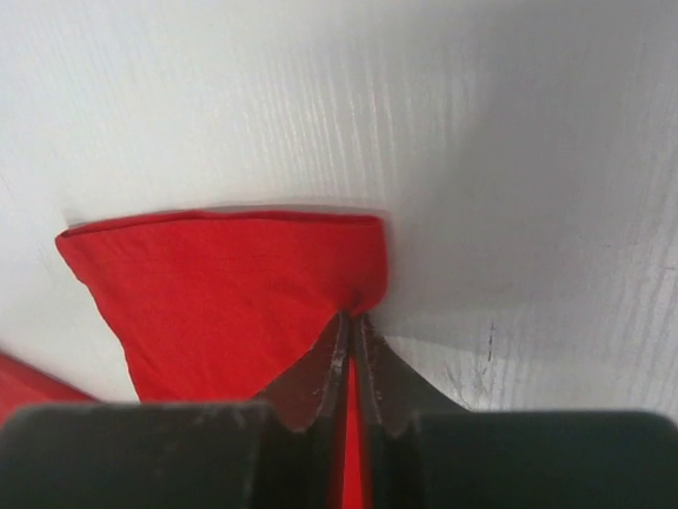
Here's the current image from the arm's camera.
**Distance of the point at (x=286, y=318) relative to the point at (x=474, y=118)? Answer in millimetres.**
Roughly 94 millimetres.

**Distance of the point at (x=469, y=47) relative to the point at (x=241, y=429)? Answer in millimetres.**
Roughly 90 millimetres.

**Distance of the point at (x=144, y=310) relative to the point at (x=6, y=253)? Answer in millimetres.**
Roughly 112 millimetres.

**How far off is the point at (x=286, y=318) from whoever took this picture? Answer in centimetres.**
Looks like 16.2 centimetres.

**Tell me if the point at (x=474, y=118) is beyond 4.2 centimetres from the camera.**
yes

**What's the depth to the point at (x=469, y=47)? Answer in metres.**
Looks like 0.095 metres.

